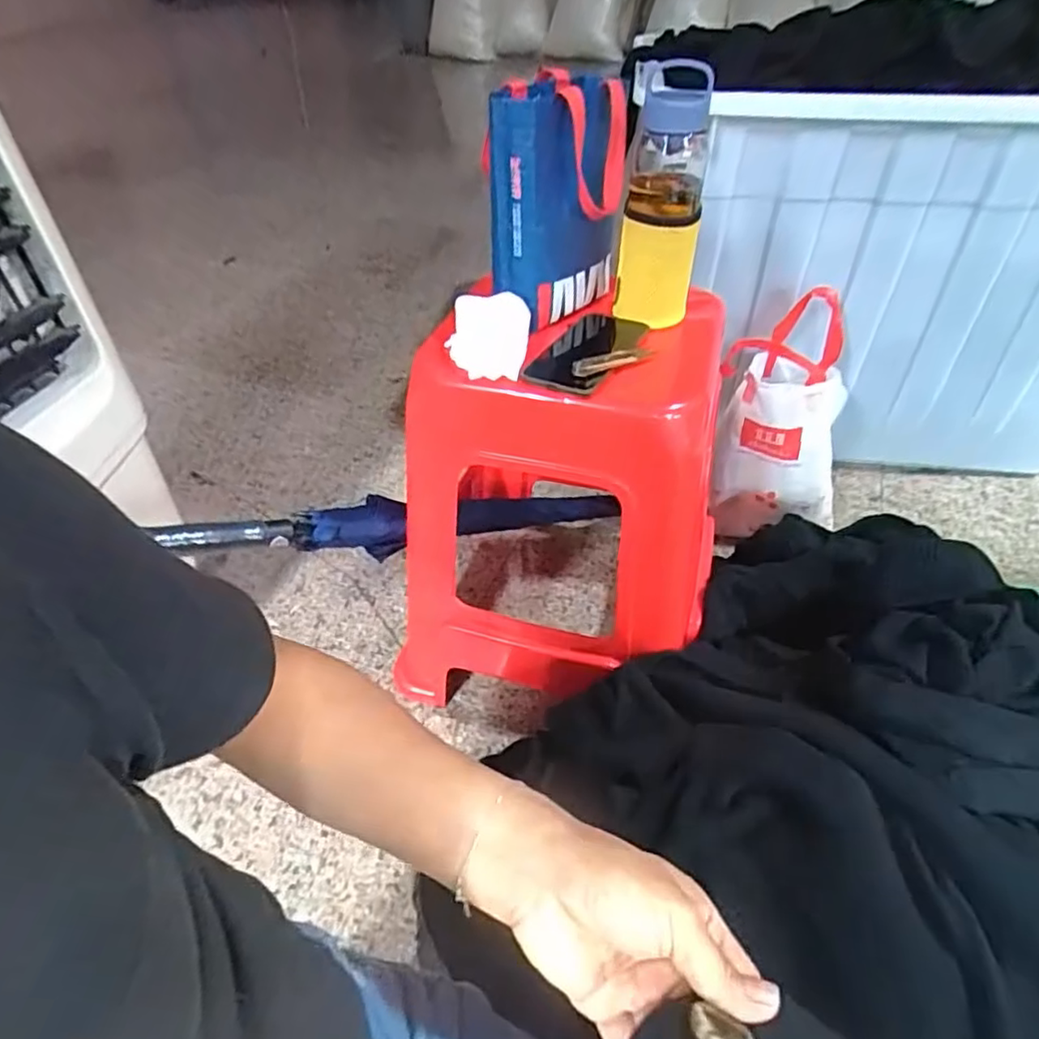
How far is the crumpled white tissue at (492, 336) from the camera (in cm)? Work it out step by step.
Endpoints: (494, 294), (494, 381)
Physical size ≈ 8.9 cm
Size in pixels = 381 - 294 = 87 px
Focal length ≈ 640 px
Depth = focal length · physical size / size in pixels = 640 · 8.9 / 87 = 65.5 cm
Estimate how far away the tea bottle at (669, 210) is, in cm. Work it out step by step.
Endpoints: (681, 59), (649, 329)
Physical size ≈ 28.2 cm
Size in pixels = √((681 - 649)² + (329 - 59)²) = 272 px
Depth = focal length · physical size / size in pixels = 640 · 28.2 / 272 = 66.4 cm
